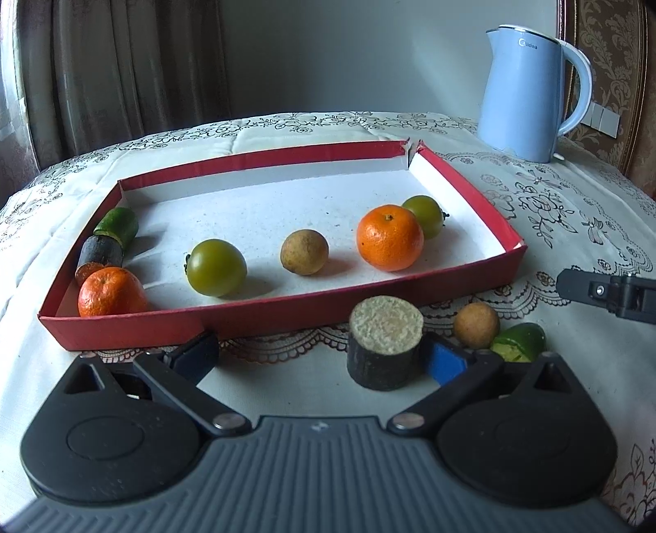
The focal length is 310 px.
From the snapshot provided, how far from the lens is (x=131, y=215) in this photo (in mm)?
219

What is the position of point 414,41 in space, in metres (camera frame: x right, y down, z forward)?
(0.316, -0.729, 0.793)

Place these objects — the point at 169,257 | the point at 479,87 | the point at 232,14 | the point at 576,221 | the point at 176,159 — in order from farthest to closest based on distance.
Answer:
the point at 232,14, the point at 479,87, the point at 176,159, the point at 576,221, the point at 169,257

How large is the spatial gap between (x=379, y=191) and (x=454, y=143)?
0.234 meters

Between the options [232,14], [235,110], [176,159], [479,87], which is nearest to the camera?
[176,159]

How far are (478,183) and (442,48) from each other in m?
0.793

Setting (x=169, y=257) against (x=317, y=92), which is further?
(x=317, y=92)

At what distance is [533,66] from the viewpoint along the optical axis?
12.52 inches

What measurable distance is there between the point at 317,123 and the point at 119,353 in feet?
1.494

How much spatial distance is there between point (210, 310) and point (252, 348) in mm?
35

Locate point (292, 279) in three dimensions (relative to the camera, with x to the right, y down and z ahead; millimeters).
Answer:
(-17, 12, 195)

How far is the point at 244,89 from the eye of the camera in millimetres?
1081

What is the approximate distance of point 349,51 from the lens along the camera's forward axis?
886mm

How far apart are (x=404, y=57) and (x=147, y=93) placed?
83.3cm

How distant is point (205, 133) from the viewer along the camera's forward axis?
468 mm

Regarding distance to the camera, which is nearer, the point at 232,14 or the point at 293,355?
the point at 293,355

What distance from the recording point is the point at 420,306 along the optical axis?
0.174 meters

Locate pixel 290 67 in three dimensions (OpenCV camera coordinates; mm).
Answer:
(-107, -720, 977)

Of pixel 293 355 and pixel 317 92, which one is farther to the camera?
pixel 317 92

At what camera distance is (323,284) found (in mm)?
192

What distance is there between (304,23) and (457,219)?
103.3 centimetres

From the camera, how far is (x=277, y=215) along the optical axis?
0.252 metres

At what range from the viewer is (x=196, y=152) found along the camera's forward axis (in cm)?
38.5
